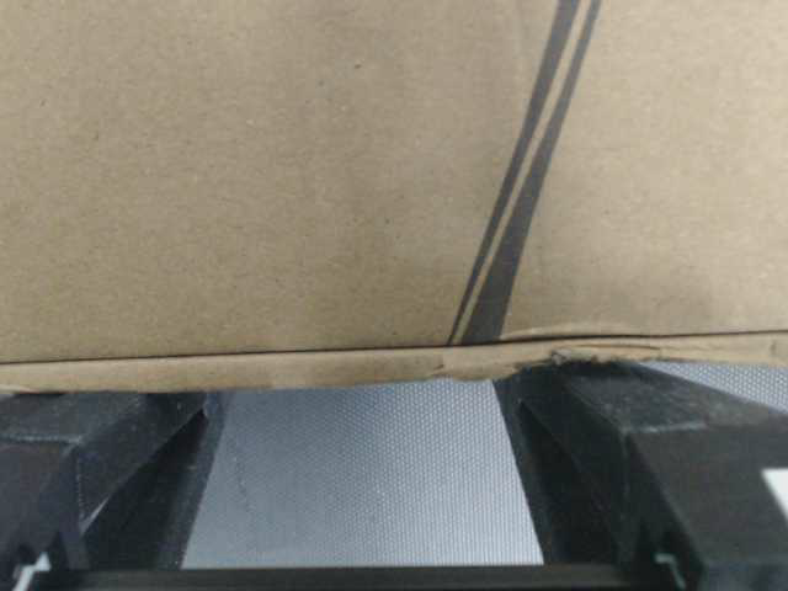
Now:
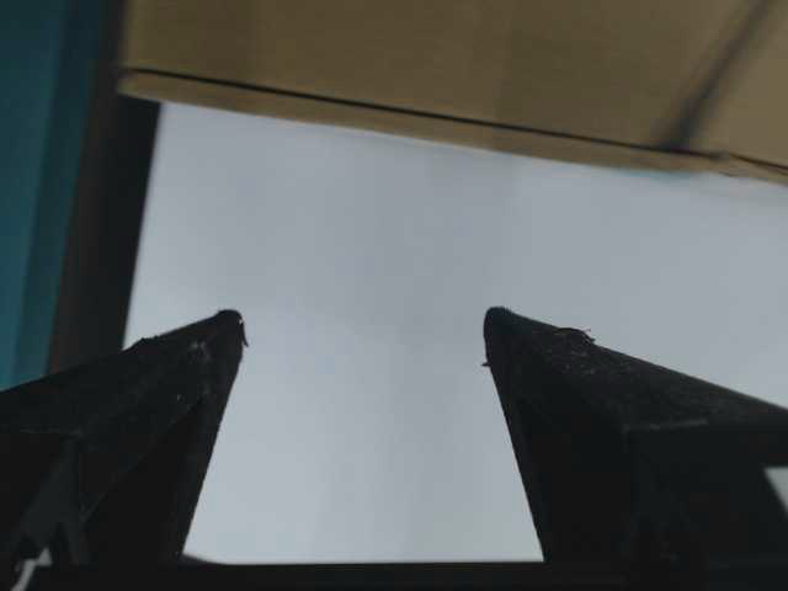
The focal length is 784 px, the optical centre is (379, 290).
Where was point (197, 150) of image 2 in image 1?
out of view
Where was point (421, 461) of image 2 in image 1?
out of view
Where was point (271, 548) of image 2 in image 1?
out of view
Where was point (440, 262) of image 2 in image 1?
out of view
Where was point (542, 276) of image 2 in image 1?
out of view
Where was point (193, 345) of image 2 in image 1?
on the gripper
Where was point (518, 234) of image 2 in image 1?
out of view
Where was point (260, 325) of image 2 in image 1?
out of view
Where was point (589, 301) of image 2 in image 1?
out of view
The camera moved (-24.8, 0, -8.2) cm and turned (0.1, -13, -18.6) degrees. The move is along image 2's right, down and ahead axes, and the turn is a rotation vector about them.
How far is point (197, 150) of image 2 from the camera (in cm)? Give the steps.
Same point in image 1: out of view, so can't triangulate
Depth ≈ 24.5 cm
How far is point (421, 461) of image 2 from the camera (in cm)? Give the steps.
Same point in image 1: out of view, so can't triangulate
Depth ≈ 25.8 cm
